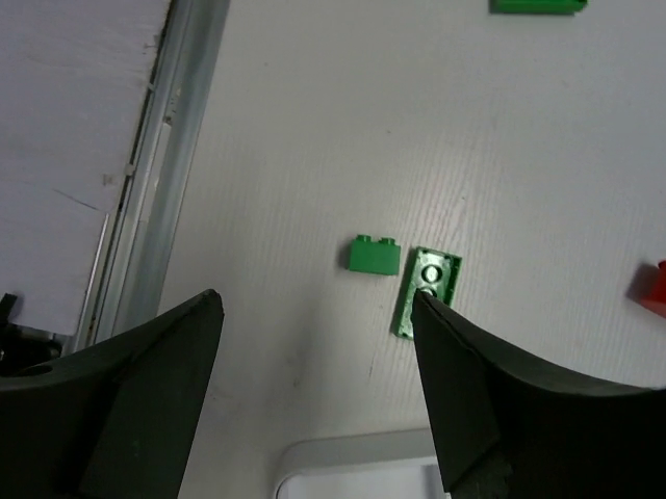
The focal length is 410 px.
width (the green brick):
2 centimetres
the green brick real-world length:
3 centimetres
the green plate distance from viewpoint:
29 centimetres
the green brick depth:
26 centimetres
